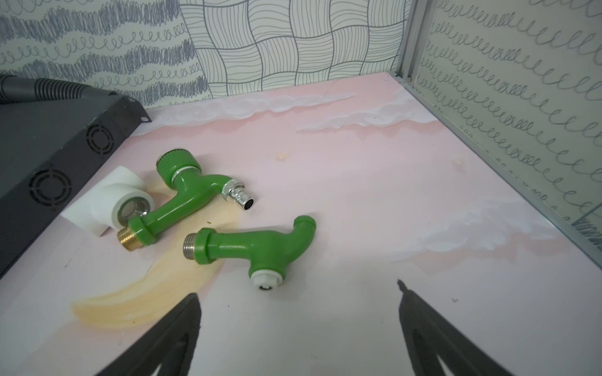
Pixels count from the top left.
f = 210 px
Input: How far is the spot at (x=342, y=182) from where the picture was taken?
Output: 22.8 cm
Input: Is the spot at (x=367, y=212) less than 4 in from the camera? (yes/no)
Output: No
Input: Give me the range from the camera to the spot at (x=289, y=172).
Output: 24.5 cm
